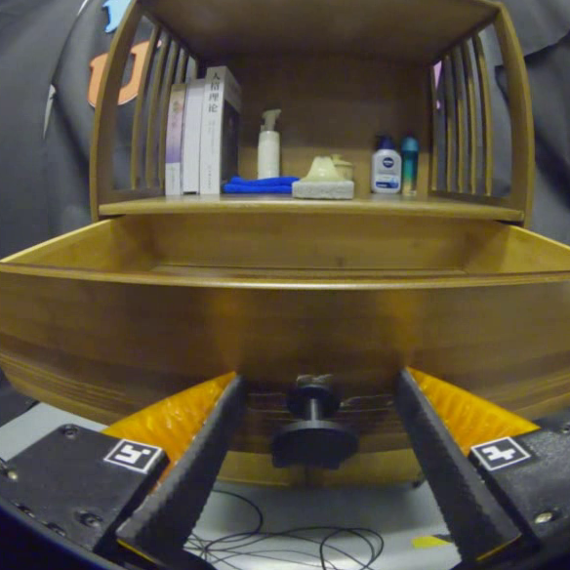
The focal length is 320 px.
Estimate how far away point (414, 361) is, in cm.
14.3
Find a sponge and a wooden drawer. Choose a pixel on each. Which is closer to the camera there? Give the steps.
Sponge: at (324, 187), depth ≈ 35.0 cm
Wooden drawer: at (163, 300), depth ≈ 12.8 cm
Comparison: 12.8 < 35.0
Closer to the camera: wooden drawer
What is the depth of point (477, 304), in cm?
13.6
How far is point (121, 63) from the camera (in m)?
0.281
